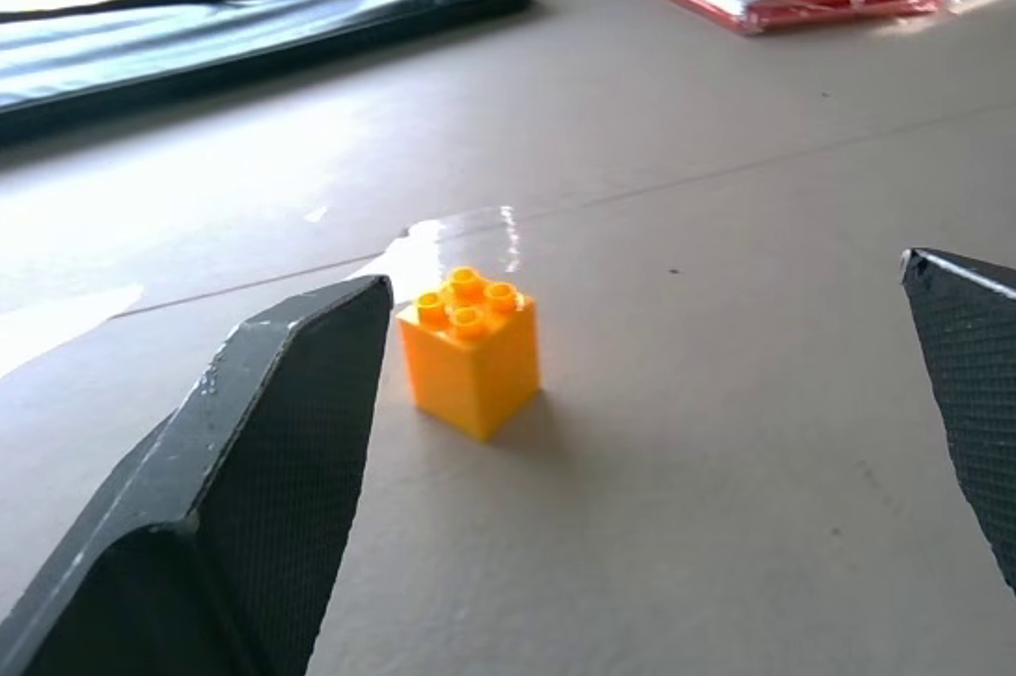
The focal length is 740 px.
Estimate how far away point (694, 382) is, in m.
0.24
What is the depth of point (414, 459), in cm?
21.8
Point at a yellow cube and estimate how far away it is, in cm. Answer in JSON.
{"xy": [468, 334], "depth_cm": 21.2}
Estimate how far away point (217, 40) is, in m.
0.53
